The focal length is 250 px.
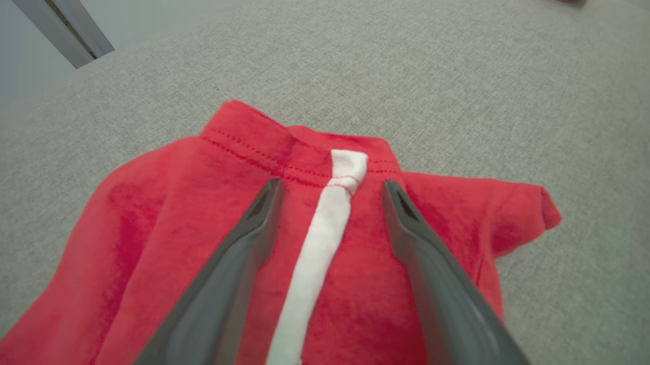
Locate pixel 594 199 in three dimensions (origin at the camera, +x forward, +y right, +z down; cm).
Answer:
(13.2, 15.1, 1.5)

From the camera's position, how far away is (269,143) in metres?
0.107

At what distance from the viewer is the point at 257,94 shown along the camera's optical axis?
6.66 inches

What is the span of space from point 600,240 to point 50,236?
283mm

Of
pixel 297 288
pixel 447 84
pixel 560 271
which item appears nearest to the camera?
pixel 297 288

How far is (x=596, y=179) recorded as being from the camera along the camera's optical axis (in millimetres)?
138

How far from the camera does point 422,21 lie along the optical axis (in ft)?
0.722

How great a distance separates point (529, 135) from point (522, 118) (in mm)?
14

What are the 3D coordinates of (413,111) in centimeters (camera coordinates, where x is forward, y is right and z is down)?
(15.7, 5.6, -4.0)

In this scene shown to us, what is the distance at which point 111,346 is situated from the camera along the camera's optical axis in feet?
0.249

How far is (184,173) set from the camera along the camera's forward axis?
3.85 inches

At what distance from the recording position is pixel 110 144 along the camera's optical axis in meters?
0.151

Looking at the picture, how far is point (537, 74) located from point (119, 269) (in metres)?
0.280

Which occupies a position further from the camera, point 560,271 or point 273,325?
point 560,271

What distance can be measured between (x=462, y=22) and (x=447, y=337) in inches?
10.22

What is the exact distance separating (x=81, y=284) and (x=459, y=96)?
0.219 metres

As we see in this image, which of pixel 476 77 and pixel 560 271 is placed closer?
pixel 560 271

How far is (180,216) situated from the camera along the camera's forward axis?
0.305 ft

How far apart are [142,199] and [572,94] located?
27.5 centimetres

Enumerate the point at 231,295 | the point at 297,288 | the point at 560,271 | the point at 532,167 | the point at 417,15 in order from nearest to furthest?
the point at 231,295
the point at 297,288
the point at 560,271
the point at 532,167
the point at 417,15

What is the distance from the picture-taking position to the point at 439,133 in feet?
0.485

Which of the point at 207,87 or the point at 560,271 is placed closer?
the point at 560,271

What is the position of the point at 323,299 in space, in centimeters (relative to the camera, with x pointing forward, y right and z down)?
(8.5, -0.1, 4.4)
